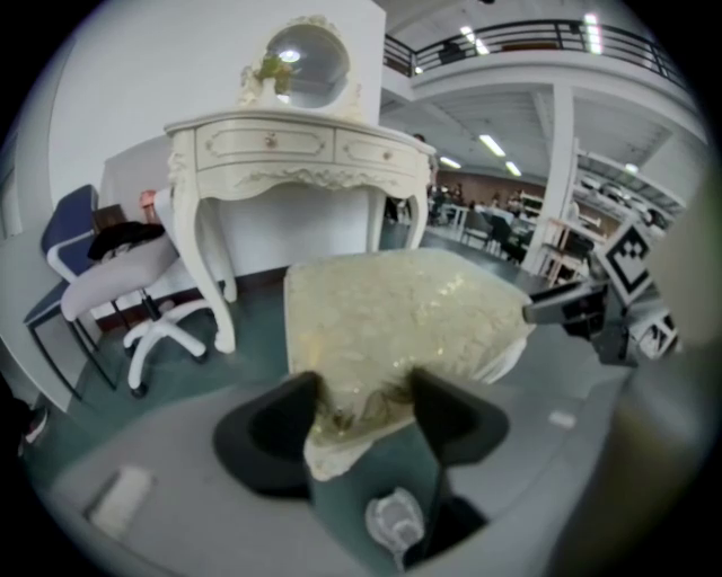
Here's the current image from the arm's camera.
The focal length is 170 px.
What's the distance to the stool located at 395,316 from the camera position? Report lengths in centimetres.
11.5cm
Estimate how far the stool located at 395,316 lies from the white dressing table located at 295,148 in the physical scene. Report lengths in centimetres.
53.9cm
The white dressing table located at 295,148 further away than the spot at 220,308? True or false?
False
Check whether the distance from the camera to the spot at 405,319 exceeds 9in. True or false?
False
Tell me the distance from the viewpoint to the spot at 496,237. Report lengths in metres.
2.209m
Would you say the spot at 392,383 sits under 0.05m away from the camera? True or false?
False
